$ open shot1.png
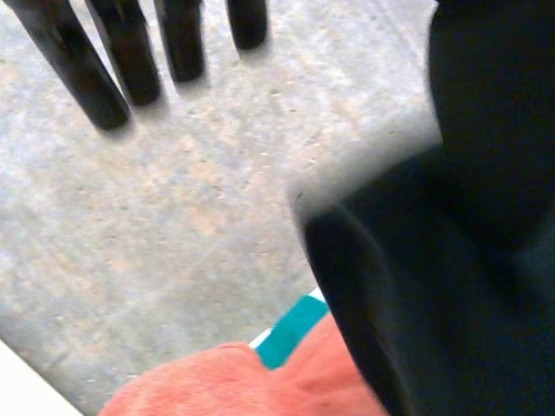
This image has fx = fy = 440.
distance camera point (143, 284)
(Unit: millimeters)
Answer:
~492 mm.
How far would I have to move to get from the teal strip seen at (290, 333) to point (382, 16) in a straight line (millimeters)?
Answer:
~364 mm.
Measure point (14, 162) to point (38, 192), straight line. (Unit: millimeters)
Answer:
~39 mm.
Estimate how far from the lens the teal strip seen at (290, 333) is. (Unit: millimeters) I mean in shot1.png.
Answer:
~473 mm.
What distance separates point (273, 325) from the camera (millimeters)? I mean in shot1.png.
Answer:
~527 mm.
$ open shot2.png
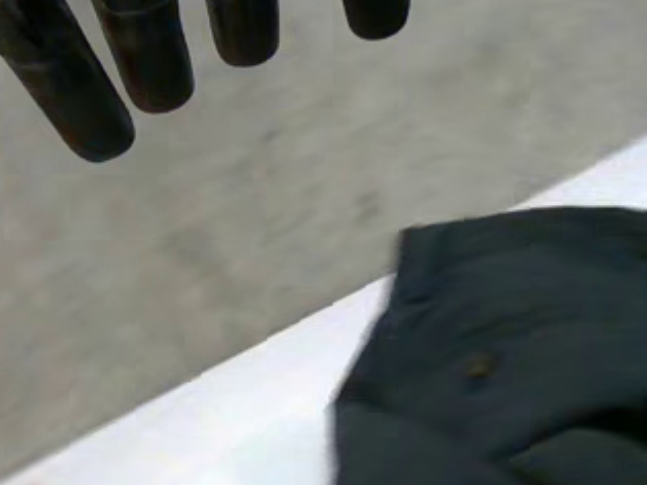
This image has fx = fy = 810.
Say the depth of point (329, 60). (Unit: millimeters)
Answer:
~765 mm.
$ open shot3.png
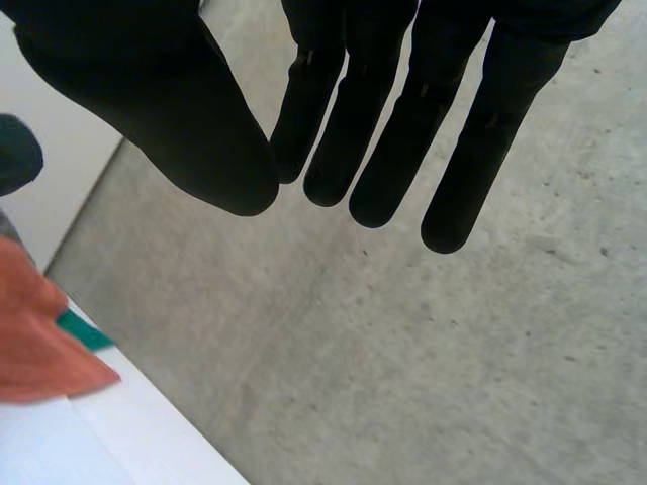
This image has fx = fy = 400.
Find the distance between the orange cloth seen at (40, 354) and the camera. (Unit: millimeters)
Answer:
~619 mm.
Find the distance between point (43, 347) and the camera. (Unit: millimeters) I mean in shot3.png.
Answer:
~639 mm.
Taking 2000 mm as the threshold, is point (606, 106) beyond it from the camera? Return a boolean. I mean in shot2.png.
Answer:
False
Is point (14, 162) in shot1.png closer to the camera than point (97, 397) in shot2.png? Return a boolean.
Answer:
True
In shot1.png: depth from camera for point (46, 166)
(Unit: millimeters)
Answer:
~450 mm.
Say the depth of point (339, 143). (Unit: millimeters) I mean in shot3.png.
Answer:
~139 mm.
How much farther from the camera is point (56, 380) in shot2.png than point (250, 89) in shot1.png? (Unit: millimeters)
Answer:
205 mm.
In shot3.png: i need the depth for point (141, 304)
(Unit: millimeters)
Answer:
~814 mm.
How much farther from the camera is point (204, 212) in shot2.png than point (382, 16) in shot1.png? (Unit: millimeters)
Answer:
239 mm.
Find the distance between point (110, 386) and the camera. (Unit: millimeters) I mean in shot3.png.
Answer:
~678 mm.
